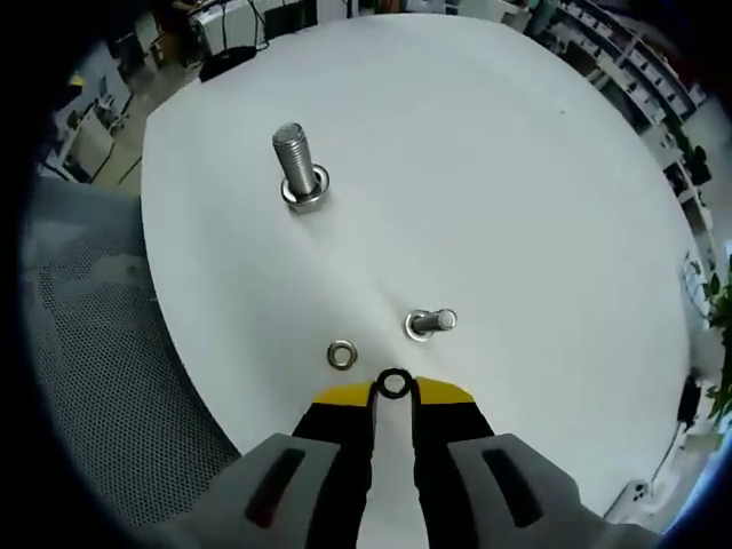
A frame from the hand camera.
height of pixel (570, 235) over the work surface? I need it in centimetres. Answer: 0.0
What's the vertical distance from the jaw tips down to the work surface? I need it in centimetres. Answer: 2.3
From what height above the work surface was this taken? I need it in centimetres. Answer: 16.0
